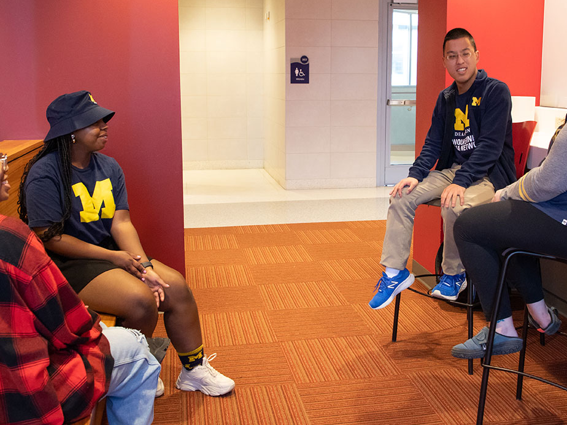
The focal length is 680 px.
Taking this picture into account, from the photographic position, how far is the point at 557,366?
3.03 m

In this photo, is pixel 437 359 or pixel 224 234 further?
pixel 224 234

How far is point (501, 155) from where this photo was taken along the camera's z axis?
308cm

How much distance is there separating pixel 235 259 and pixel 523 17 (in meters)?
2.57

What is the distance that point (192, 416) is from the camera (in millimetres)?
2709

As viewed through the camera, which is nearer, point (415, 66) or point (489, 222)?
point (489, 222)

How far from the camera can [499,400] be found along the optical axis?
2.76 metres

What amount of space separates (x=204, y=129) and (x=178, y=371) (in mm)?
6867

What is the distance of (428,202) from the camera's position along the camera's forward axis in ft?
10.3

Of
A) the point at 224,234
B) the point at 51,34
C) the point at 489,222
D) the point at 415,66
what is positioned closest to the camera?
the point at 489,222

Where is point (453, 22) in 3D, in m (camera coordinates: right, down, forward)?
(1.00, -1.12, 3.92)

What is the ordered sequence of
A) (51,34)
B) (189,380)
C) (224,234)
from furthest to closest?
(224,234), (51,34), (189,380)

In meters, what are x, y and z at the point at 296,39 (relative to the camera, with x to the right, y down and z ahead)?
(0.15, -1.98, 7.71)

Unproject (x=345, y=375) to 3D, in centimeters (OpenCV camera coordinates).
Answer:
(28, 73, 304)

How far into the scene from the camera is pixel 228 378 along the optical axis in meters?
2.92

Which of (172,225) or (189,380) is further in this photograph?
(172,225)

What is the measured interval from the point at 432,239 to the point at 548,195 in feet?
6.95

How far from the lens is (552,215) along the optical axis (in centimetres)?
226

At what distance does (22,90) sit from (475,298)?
270cm

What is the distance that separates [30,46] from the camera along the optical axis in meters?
3.65

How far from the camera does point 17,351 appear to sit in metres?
1.51

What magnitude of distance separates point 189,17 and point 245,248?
5010mm

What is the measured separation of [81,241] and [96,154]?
38 cm
